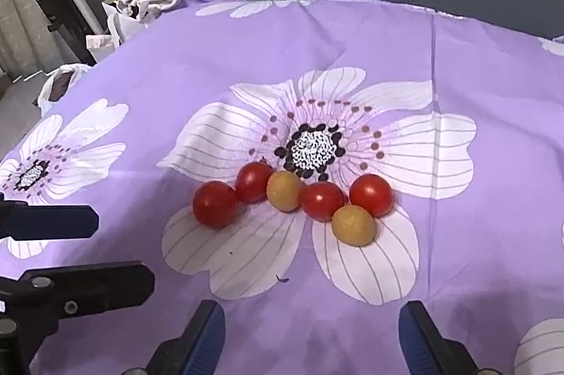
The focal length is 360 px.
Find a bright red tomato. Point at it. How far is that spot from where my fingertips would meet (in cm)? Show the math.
Where the fingertips would meet: pixel (318, 316), depth ≈ 12.9 cm
Bright red tomato: pixel (215, 205), depth ≈ 23.0 cm
Ahead = object depth - fingertip depth = 23.0 - 12.9 = 10.1 cm
Right of the fingertips ≈ -6.7 cm
Down from the fingertips ≈ -4.4 cm
Distance = sqrt(ahead^2 + right^2 + down^2) = sqrt(10.1^2 + (-6.7)^2 + (-4.4)^2) = 12.9 cm
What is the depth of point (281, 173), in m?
0.239
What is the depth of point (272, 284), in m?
0.213
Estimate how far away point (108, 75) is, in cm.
41.4
